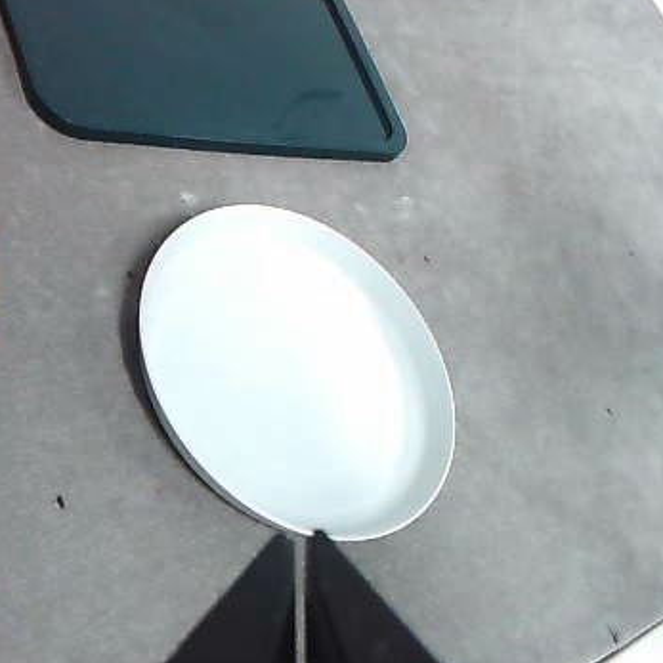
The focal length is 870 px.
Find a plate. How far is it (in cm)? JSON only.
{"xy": [297, 377], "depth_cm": 44.8}
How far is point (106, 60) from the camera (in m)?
0.479
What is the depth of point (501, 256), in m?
0.616
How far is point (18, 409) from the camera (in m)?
0.356
